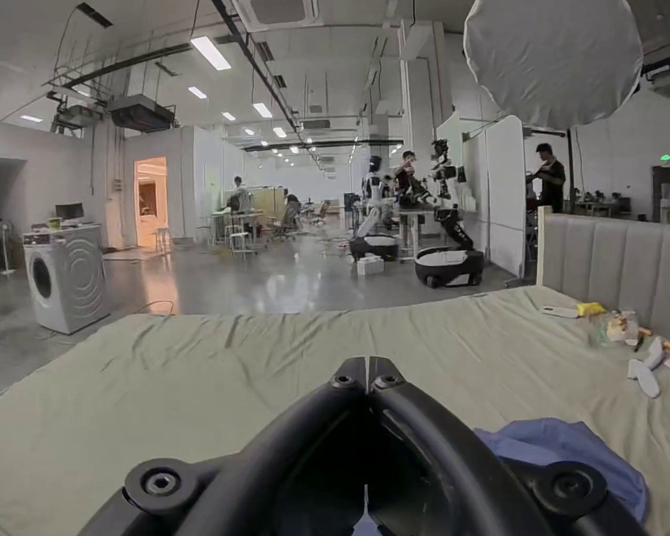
bed pixel: (x=200, y=370)
